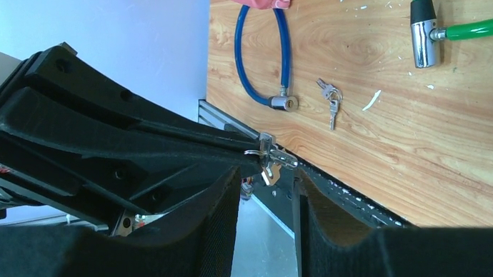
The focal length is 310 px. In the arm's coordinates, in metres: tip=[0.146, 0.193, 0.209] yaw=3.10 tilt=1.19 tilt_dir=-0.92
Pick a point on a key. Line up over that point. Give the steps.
Key: pixel (334, 101)
Where the gripper would land: (476, 148)
Error right in the picture: about -0.172 m
Error up in the picture: about 0.043 m
Picture right, in the arm's axes = (cos(yaw), sin(yaw)) = (cos(3.10), sin(3.10)) = (-0.999, 0.042)
Picture up, in the arm's axes = (-sin(yaw), cos(yaw)) = (-0.042, -0.999)
Move = error right * picture right + error up * picture up = -0.172 * (-0.999, 0.042) + 0.043 * (-0.042, -0.999) = (0.170, -0.050) m
Target = tip + move = (0.146, 0.193) + (0.170, -0.050) = (0.316, 0.143) m
Length of the move = sqrt(0.170^2 + (-0.050)^2) = 0.177 m
Lined up before the move (within 0.02 m)? 0.177 >= 0.02, so no
